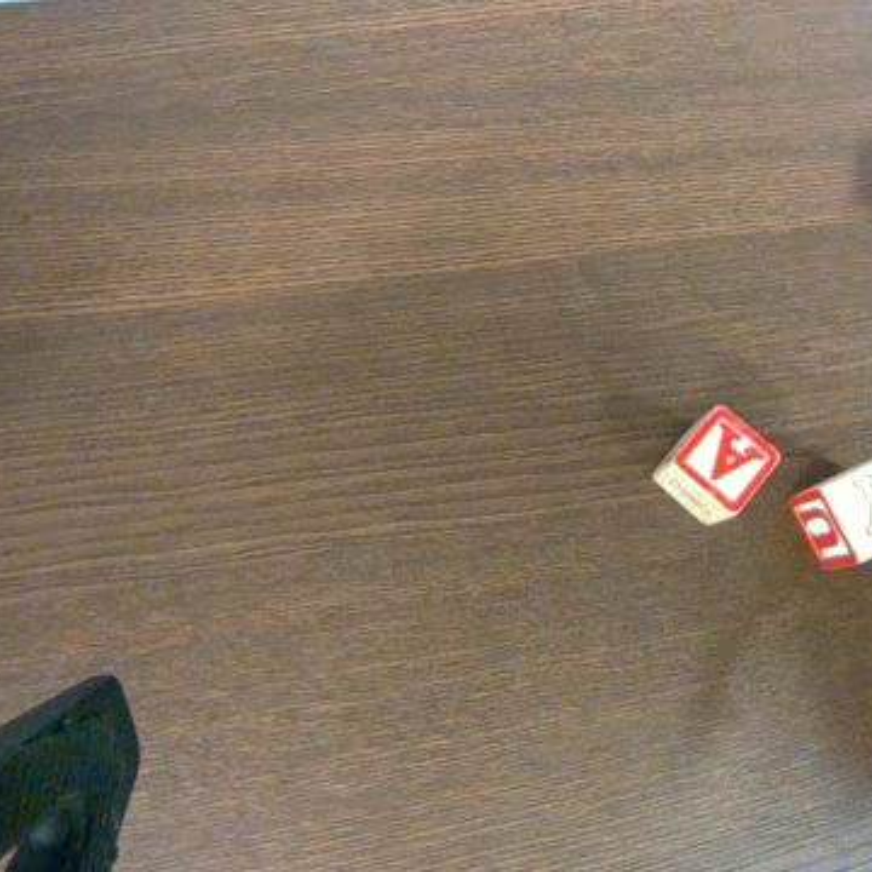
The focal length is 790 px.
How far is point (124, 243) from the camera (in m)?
0.312
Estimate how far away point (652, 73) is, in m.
0.354
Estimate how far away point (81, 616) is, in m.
0.277
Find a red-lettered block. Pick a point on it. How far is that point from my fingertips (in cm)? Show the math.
Where the fingertips would meet: pixel (517, 716), depth: about 9.5 cm
Red-lettered block: pixel (713, 471), depth: about 27.9 cm
Ahead = object depth - fingertip depth = 27.9 - 9.5 = 18.4 cm
Right of the fingertips: about 6.8 cm
Down from the fingertips: about -2.2 cm
Straight-line distance = sqrt(ahead^2 + right^2 + down^2) = sqrt(18.4^2 + 6.8^2 + (-2.2)^2) = 19.7 cm
